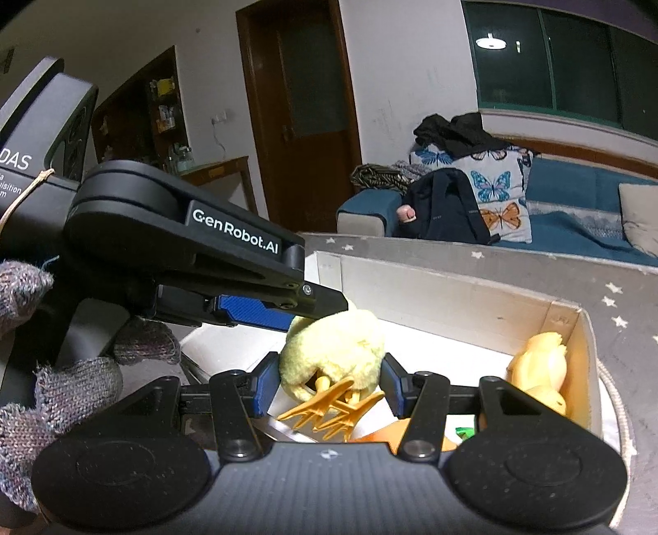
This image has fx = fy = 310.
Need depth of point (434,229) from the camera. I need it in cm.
113.4 cm.
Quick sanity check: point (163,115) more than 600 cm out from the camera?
No.
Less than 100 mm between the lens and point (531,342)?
No.
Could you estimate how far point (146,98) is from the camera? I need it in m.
2.542 m.
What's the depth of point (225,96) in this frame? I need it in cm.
209.1 cm.
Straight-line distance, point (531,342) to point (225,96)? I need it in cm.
268.2 cm.
